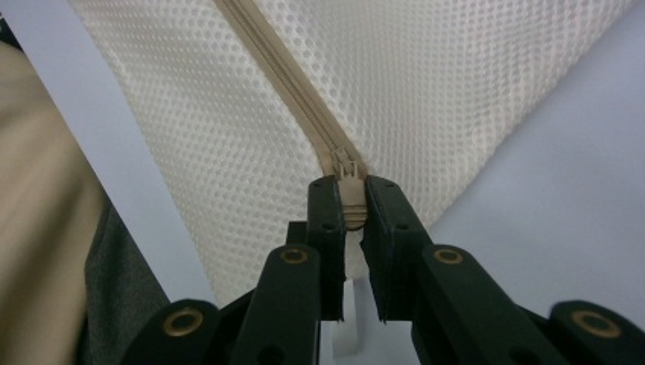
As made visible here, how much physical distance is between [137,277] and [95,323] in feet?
0.120

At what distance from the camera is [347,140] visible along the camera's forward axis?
103mm

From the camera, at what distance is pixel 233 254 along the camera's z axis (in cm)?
12.4

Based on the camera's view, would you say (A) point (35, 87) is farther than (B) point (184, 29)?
Yes

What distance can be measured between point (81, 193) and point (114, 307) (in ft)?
0.280

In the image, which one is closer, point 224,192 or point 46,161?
point 224,192

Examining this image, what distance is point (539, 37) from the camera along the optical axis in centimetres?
12.1

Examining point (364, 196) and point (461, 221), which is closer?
point (364, 196)

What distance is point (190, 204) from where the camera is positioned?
0.137 m

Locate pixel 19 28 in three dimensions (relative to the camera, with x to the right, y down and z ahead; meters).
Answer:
(-0.186, -0.094, 0.202)

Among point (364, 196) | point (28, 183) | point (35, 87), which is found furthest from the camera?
point (35, 87)

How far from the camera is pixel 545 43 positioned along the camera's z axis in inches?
4.73

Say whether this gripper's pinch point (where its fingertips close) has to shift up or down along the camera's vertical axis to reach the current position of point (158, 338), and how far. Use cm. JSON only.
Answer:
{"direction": "down", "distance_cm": 1.8}

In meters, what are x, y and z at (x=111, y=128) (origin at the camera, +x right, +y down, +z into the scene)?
(-0.114, -0.029, 0.178)

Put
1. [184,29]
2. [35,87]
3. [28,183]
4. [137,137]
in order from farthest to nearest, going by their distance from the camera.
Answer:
[35,87], [28,183], [137,137], [184,29]

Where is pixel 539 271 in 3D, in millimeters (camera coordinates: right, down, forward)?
(86, 35, 129)

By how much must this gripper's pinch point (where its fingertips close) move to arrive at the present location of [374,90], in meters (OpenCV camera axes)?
(0.010, -0.039, 0.003)

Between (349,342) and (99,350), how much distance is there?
0.547 ft

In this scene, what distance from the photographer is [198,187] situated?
130 millimetres

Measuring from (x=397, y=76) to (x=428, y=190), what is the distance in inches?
1.77

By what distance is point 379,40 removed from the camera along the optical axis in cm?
12.7

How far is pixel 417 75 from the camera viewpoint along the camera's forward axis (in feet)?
0.428

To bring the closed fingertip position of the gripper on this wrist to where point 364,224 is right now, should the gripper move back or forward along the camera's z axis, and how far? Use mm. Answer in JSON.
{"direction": "back", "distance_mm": 19}

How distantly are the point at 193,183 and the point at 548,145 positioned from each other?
0.147 metres

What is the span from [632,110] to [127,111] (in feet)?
0.784

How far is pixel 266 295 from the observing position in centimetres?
5.7

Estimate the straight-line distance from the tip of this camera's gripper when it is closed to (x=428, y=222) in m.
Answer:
0.031
